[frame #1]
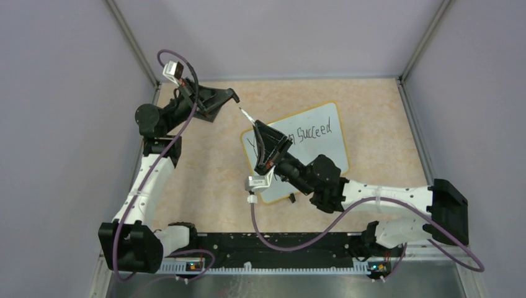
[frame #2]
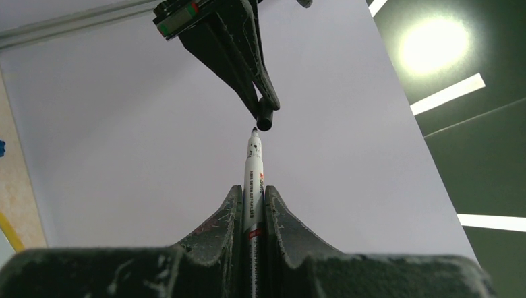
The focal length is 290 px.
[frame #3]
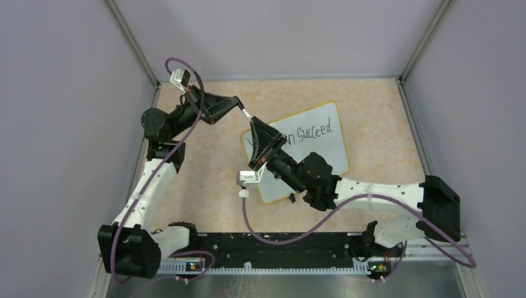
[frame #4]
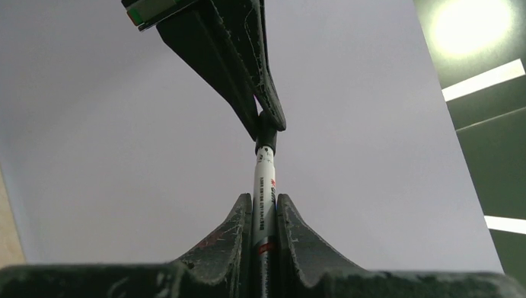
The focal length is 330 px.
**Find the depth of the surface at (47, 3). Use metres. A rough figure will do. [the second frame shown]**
Roughly 0.65 metres from the viewpoint.

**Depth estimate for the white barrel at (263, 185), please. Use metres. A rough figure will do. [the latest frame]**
That's 0.14 metres.

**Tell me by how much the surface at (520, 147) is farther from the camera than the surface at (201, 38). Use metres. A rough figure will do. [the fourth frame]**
Depth difference is 0.78 metres.

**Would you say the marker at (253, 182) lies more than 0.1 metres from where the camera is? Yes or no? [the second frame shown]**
yes

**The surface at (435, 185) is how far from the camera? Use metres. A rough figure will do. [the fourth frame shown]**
0.73 metres from the camera.

